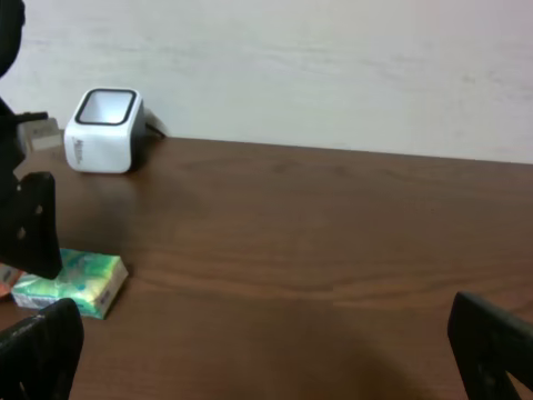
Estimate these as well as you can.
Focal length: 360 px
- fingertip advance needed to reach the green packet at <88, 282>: 15.6 centimeters
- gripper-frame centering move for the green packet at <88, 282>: Left: 13.5 centimeters, down: 10.6 centimeters
